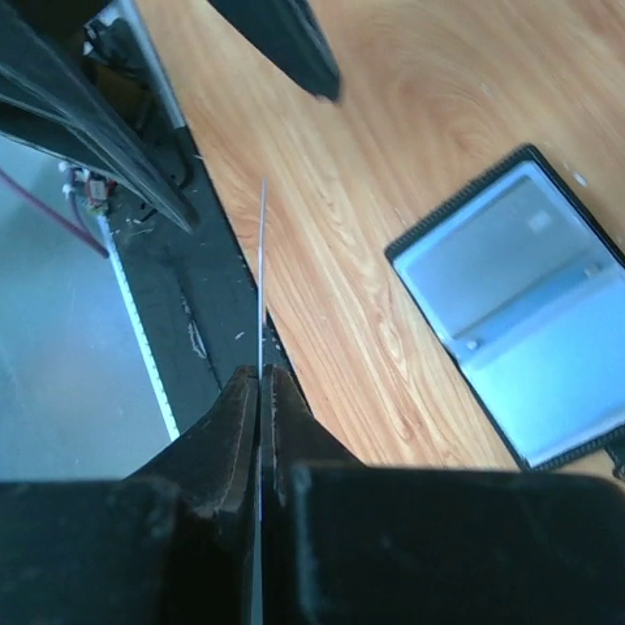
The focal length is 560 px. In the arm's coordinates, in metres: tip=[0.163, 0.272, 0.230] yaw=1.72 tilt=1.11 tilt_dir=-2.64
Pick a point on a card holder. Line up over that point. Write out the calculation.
Card holder: pixel (580, 358)
Spot straight below the gripper: (461, 375)
Error right in the image: about 0.061 m
Error up in the image: about 0.008 m
Image right, in the arm's axes = (cos(yaw), sin(yaw)) = (cos(1.72), sin(1.72)) = (-0.149, 0.989)
Image up, in the arm's axes = (-sin(yaw), cos(yaw)) = (-0.989, -0.149)
Move = error right * image right + error up * image up = 0.061 * (-0.149, 0.989) + 0.008 * (-0.989, -0.149) = (-0.017, 0.059) m
New position = tip + move = (0.163, 0.272) + (-0.017, 0.059) = (0.146, 0.331) m
Distance to move = sqrt((-0.017)^2 + 0.059^2) = 0.061 m
Lined up before moving (within 0.02 m)? 0.061 >= 0.02, so no
